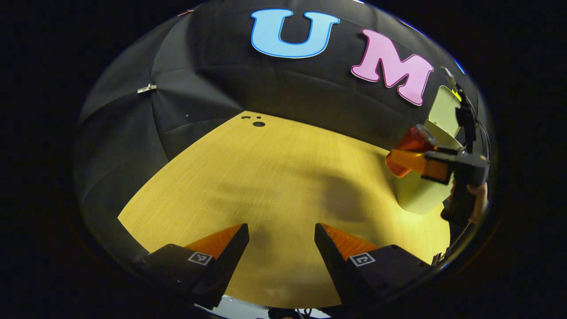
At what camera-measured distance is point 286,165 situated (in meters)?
0.408

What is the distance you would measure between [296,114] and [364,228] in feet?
1.867

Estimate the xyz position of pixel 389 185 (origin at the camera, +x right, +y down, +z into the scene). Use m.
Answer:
(0.361, 0.088, 0.404)

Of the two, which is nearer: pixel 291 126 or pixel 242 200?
pixel 242 200

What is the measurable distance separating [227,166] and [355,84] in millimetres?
551

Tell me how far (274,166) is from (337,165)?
210 mm

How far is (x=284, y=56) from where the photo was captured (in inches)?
15.48

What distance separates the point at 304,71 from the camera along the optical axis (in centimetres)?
43.4

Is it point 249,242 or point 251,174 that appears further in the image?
point 251,174

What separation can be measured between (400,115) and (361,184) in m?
0.410

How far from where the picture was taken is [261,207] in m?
0.280

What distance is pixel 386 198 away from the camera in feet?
1.153

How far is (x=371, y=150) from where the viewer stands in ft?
1.942

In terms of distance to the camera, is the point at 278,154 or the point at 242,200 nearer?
the point at 242,200

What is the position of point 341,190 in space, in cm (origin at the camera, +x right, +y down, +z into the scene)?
(14.8, 8.2, 36.0)

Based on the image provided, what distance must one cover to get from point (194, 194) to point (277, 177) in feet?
0.685

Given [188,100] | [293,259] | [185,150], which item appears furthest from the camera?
[188,100]

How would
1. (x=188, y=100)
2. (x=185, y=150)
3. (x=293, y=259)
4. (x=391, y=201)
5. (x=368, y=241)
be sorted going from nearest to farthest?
(x=293, y=259) → (x=368, y=241) → (x=391, y=201) → (x=185, y=150) → (x=188, y=100)

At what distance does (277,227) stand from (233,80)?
0.664 metres

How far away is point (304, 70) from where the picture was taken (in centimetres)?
43.1

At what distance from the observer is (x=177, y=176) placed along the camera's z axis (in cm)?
28.6

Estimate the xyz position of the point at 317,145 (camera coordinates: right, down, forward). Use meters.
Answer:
(0.118, -0.078, 0.534)

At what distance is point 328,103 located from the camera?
52.7 cm
